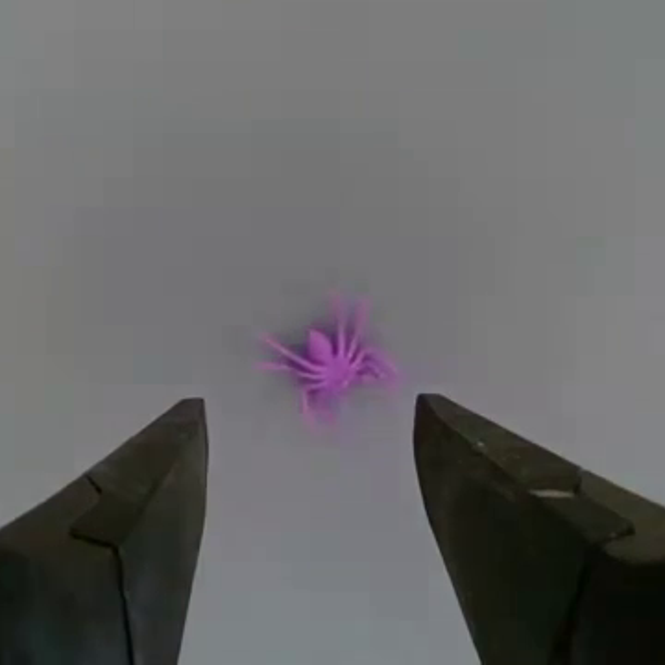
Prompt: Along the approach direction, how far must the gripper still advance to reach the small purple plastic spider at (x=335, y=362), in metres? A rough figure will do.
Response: 0.04

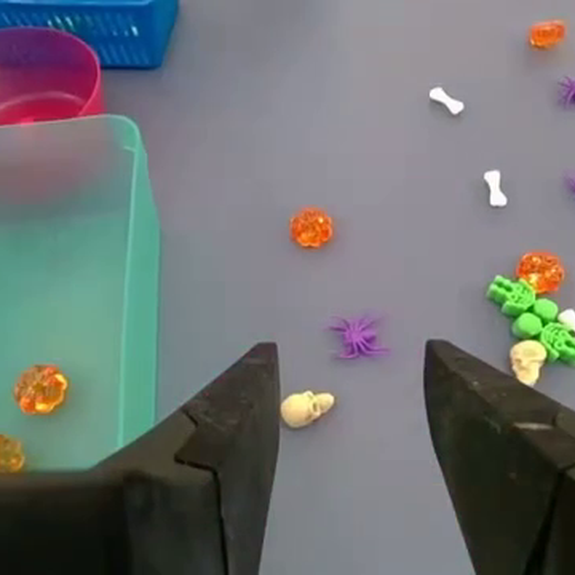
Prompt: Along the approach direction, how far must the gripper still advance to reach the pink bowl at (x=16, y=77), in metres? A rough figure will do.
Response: 0.28

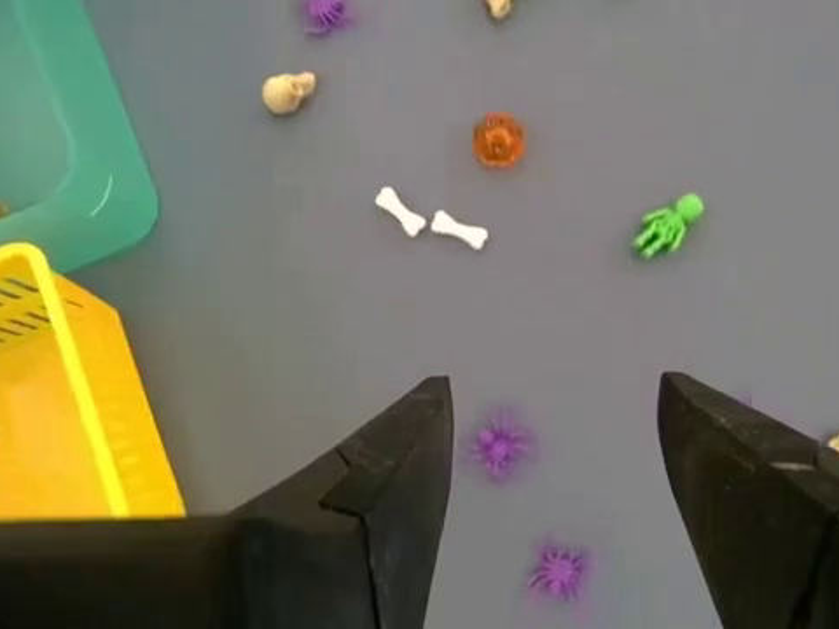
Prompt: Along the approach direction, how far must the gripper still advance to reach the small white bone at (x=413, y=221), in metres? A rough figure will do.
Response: 0.16

